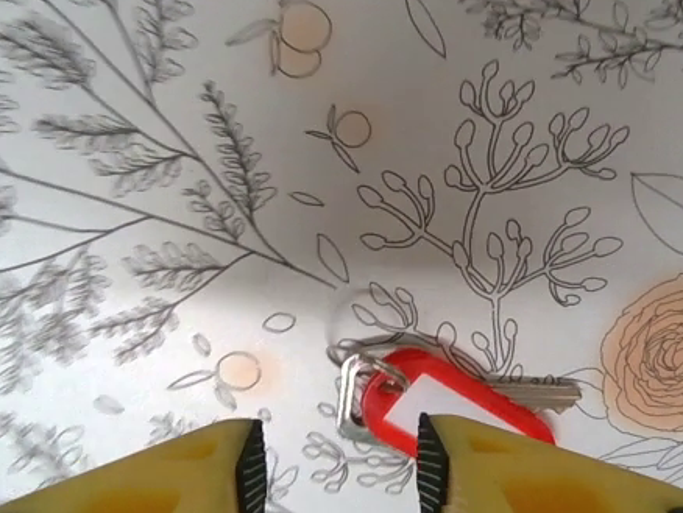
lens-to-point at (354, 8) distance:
0.106 metres
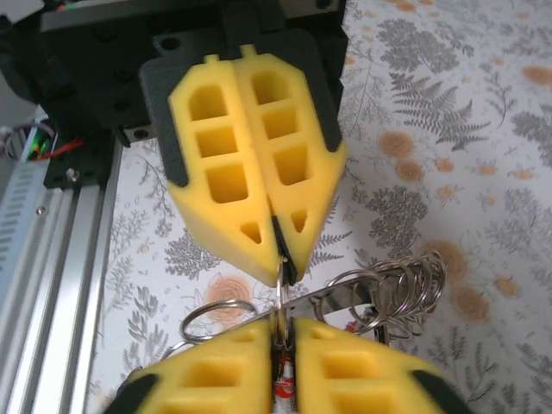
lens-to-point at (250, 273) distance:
0.101 metres
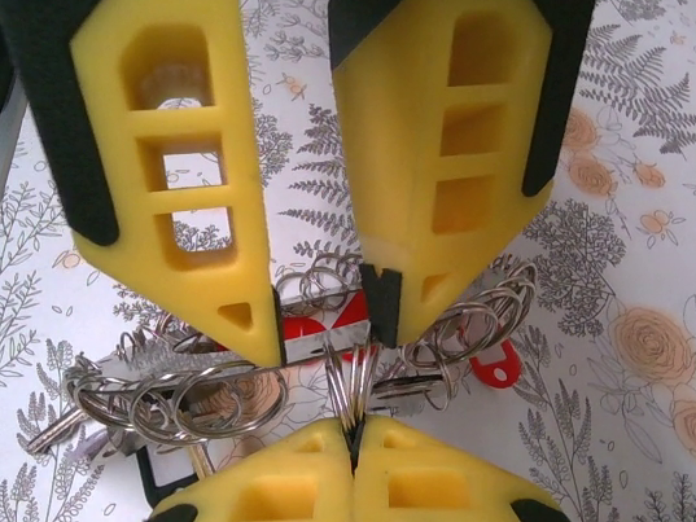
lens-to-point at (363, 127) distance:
0.099 metres
